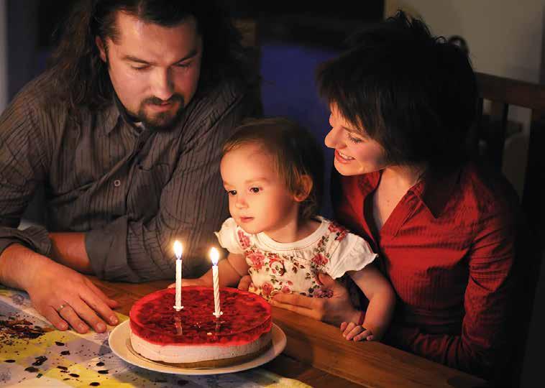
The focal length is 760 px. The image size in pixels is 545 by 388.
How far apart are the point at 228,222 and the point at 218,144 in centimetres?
25

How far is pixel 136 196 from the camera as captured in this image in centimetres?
214

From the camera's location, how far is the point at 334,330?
1635 mm

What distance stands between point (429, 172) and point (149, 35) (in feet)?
2.55

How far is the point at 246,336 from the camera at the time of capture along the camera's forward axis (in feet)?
4.58

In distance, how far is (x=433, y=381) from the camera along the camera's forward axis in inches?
56.2

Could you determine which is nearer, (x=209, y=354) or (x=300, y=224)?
(x=209, y=354)

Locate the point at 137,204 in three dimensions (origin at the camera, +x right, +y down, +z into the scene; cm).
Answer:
(-38, 3, 215)

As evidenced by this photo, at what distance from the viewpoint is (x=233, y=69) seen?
227 centimetres

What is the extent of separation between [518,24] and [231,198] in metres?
1.35

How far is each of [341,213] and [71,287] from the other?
68cm

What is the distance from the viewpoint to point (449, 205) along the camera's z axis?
172 cm

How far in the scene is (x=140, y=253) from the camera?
1.96 meters

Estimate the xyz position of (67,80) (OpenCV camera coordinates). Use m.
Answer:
(-0.57, -0.32, 2.13)

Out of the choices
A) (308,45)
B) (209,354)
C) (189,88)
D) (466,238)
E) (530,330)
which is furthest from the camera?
(308,45)

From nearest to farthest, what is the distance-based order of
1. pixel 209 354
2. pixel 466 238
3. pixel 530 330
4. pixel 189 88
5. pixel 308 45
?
pixel 209 354
pixel 466 238
pixel 189 88
pixel 530 330
pixel 308 45

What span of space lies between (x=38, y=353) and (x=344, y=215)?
0.81 meters

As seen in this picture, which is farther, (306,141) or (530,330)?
(530,330)

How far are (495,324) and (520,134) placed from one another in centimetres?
115

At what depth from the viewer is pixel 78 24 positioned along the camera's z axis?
219 cm

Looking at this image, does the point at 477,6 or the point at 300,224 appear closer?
the point at 300,224

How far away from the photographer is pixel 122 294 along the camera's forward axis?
1.80 meters

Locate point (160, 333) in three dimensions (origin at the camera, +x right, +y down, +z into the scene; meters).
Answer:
(-0.20, 0.25, 1.38)
